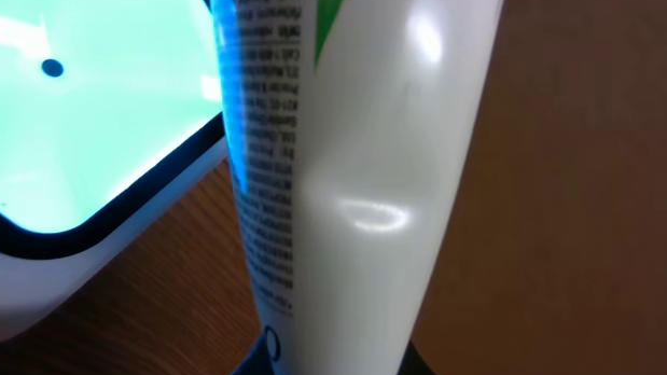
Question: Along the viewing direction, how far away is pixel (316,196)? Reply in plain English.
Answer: Looking through the camera, pixel (316,196) is about 0.064 m away.

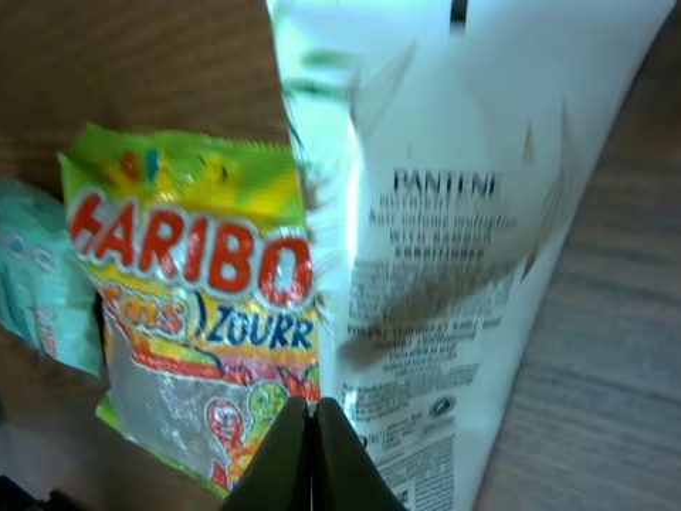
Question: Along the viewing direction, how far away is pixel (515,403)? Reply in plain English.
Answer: Looking through the camera, pixel (515,403) is about 0.149 m away.

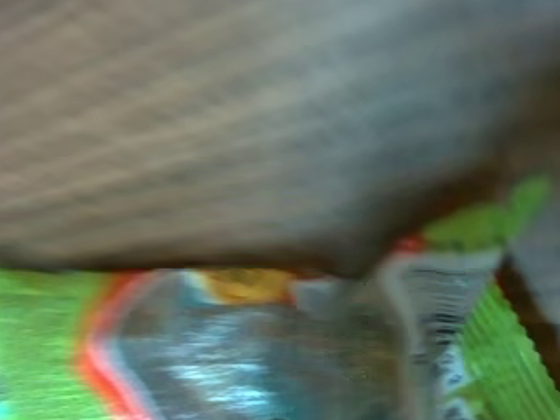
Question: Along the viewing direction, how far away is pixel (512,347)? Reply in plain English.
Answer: Looking through the camera, pixel (512,347) is about 0.121 m away.

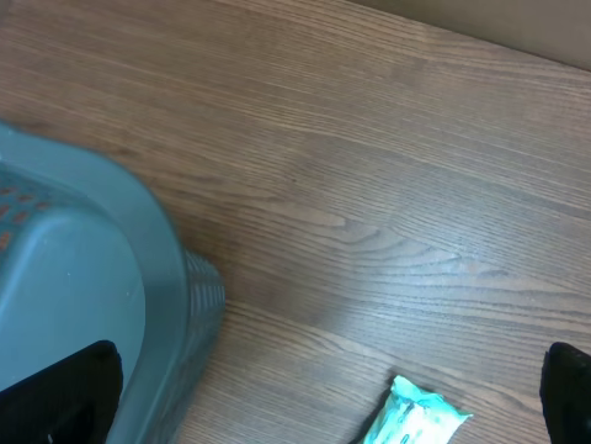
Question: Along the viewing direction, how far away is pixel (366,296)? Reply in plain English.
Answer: Looking through the camera, pixel (366,296) is about 0.433 m away.

